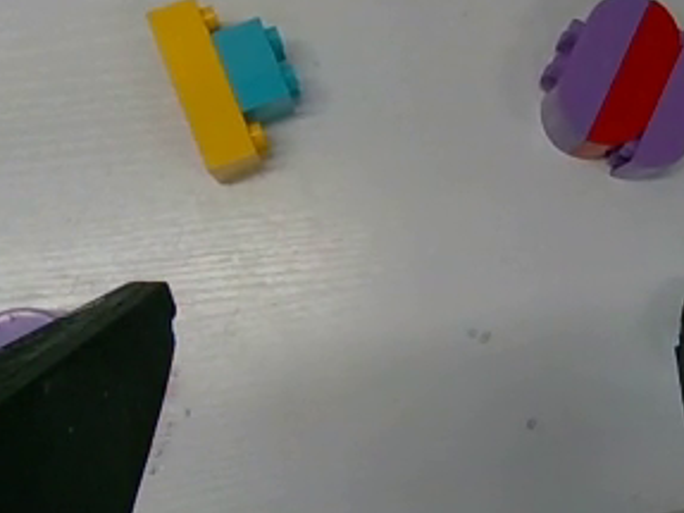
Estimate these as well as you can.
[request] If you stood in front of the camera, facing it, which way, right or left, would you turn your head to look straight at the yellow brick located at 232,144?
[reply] Right
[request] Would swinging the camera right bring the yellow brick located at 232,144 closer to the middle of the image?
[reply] No
